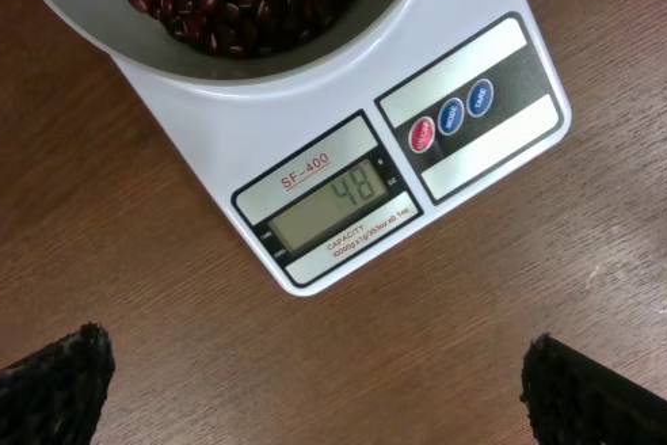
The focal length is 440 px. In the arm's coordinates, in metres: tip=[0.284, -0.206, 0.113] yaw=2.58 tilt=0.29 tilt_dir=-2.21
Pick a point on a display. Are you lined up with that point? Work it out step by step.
Display: at (354, 191)
Going straight down, the gripper lands at: (319, 237)
Gap right in the image ≈ 0.015 m
Gap up in the image ≈ 0.021 m
Image right, in the arm's axes = (cos(yaw), sin(yaw)) = (cos(2.58), sin(2.58)) = (-0.846, 0.533)
Image up, in the arm's axes = (-sin(yaw), cos(yaw)) = (-0.533, -0.846)
Move = gap right × image right + gap up × image up = 0.015 × (-0.846, 0.533) + 0.021 × (-0.533, -0.846) = (-0.024, -0.010) m
New position = tip + move = (0.284, -0.206) + (-0.024, -0.010) = (0.260, -0.216) m
Length of the move = √((-0.024)² + (-0.010)²) = 0.026 m
Lined up (within 0.02 m)? 0.026 ≥ 0.02, so no
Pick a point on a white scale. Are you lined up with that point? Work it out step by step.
White scale: at (339, 151)
Going straight down, the gripper lands at: (319, 237)
Gap right in the image ≈ 0.008 m
Gap up in the image ≈ 0.039 m
Image right, in the arm's axes = (cos(yaw), sin(yaw)) = (cos(2.58), sin(2.58)) = (-0.846, 0.533)
Image up, in the arm's axes = (-sin(yaw), cos(yaw)) = (-0.533, -0.846)
Move = gap right × image right + gap up × image up = 0.008 × (-0.846, 0.533) + 0.039 × (-0.533, -0.846) = (-0.028, -0.029) m
New position = tip + move = (0.284, -0.206) + (-0.028, -0.029) = (0.256, -0.235) m
Length of the move = √((-0.028)² + (-0.029)²) = 0.040 m
Lined up (within 0.02 m)? 0.040 ≥ 0.02, so no
